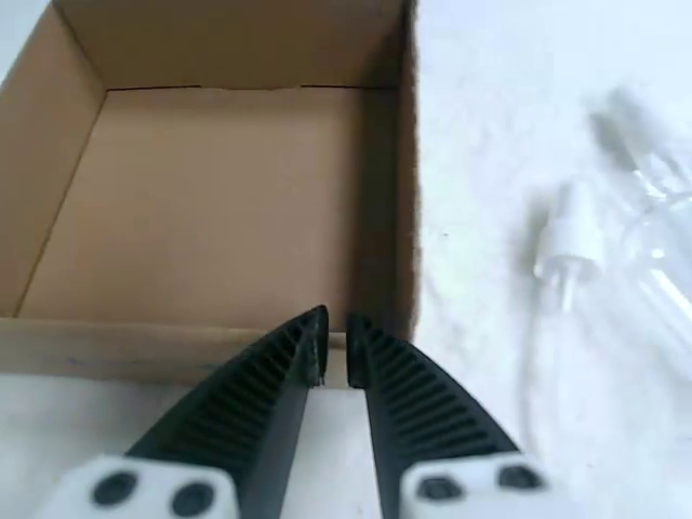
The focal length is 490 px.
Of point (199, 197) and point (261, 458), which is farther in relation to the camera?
point (199, 197)

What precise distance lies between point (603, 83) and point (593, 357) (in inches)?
6.13

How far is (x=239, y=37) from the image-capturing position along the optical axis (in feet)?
0.77

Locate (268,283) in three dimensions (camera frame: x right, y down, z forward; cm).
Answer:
(-3.8, 1.1, 21.5)

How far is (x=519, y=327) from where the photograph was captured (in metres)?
0.20

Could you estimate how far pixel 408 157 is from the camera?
20.5 cm

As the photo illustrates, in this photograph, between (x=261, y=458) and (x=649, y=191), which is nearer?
(x=261, y=458)

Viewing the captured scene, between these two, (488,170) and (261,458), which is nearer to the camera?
(261,458)

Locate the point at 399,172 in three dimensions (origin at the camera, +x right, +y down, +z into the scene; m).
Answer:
(0.021, -0.042, 0.234)

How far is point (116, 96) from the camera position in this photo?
0.27 meters

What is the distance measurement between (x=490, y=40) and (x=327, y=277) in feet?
0.56

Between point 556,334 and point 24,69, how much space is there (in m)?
0.25

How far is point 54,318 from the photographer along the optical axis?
8.22 inches

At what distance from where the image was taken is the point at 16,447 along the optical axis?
0.604ft

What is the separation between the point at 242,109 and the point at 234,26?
43mm

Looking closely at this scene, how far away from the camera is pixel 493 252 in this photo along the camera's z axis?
8.44 inches

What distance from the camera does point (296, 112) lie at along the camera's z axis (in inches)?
10.14

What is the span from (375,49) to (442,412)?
0.629 ft

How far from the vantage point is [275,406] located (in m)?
0.10

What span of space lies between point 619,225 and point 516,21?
0.484 ft

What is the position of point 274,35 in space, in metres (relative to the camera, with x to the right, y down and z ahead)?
(-0.038, -0.106, 0.231)
